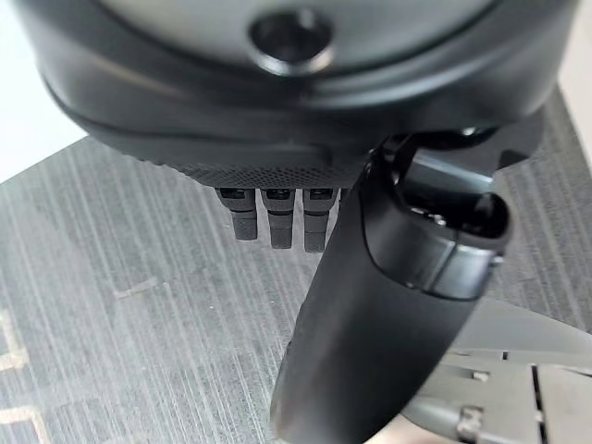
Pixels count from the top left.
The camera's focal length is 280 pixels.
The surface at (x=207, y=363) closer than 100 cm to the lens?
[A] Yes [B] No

A

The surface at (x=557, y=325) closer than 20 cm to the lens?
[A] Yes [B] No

A

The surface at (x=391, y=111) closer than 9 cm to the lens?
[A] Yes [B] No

A

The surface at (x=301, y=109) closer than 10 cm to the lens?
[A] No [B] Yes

B

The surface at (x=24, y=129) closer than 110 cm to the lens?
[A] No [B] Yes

B

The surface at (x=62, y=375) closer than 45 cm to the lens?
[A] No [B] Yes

A

